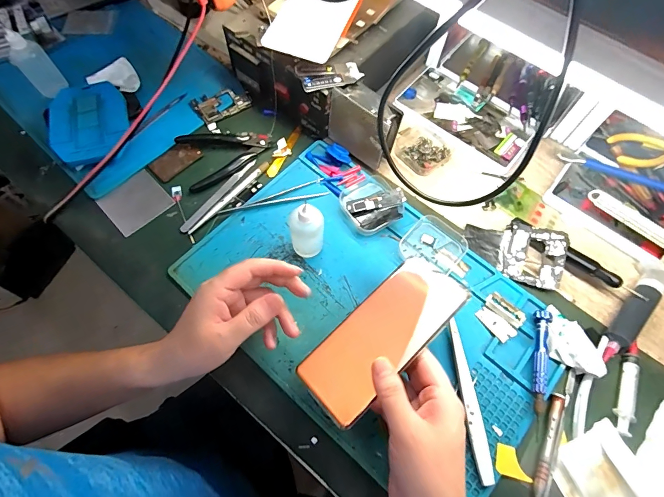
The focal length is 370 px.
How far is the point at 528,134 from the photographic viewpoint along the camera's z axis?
486 mm

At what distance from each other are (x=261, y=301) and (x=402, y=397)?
0.459 ft

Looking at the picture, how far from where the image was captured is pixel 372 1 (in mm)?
441

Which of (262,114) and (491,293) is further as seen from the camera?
(262,114)

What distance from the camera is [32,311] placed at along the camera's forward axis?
1134mm

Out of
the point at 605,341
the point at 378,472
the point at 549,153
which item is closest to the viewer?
the point at 378,472

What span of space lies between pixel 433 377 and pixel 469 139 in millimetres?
332

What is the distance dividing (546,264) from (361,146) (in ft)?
0.821

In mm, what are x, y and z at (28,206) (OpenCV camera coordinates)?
(-916, -128, 1112)

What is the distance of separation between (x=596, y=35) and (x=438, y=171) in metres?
0.267

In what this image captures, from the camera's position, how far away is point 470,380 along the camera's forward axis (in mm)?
363

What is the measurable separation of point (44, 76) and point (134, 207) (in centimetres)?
22.3

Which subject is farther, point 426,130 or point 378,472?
point 426,130

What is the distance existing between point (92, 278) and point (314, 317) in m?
1.092

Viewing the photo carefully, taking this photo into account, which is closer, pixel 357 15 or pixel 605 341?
pixel 605 341

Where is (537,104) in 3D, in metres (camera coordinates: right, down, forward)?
(0.278, -0.195, 0.498)

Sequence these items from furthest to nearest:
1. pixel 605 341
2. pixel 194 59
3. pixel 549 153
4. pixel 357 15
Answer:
pixel 194 59
pixel 549 153
pixel 357 15
pixel 605 341

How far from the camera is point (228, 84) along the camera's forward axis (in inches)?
20.28

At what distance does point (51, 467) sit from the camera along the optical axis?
10.34 inches

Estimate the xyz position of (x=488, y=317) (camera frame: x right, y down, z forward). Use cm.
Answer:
(16.6, 7.4, 39.2)

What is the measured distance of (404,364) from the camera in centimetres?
31.5

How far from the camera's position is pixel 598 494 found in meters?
0.330

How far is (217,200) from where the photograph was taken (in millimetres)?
440
